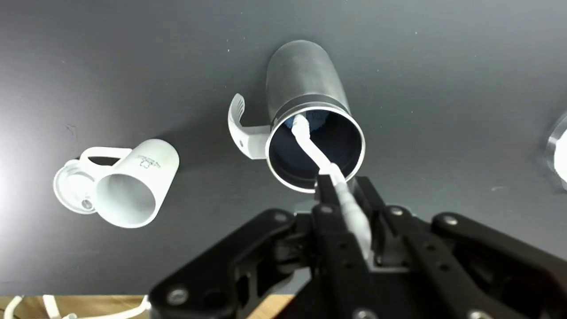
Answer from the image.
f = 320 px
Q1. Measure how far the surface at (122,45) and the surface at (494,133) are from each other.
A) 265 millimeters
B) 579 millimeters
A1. B

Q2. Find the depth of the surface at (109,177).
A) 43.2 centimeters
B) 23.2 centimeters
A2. A

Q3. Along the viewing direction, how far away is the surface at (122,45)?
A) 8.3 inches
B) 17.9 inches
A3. B

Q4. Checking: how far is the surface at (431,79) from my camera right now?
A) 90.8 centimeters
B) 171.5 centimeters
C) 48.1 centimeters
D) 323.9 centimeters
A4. C

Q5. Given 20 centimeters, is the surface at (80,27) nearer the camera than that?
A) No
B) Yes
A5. A

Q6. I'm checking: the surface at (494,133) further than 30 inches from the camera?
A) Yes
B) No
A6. B

